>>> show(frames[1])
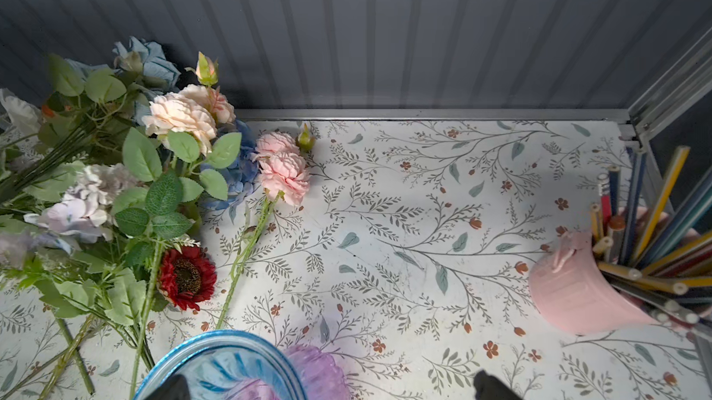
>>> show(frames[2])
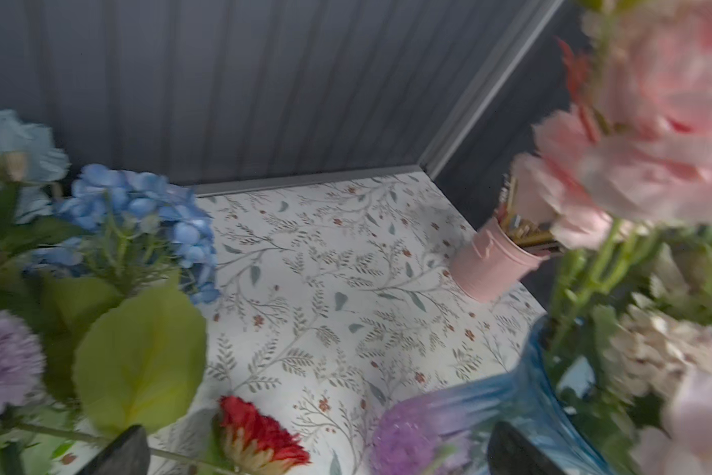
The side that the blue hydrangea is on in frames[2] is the left.
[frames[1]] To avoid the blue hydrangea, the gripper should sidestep right.
